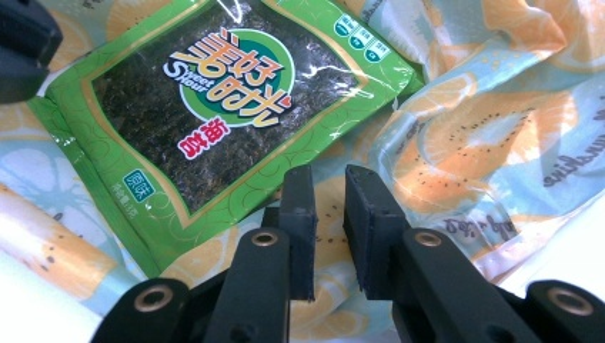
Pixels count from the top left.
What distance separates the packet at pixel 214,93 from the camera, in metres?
0.132 m
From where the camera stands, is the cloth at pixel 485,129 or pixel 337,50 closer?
the cloth at pixel 485,129
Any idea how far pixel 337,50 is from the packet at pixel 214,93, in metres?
0.057 m
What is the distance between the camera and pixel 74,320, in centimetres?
11.3 cm
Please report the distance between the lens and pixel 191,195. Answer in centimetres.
11.5 cm
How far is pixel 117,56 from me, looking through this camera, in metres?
0.136 m
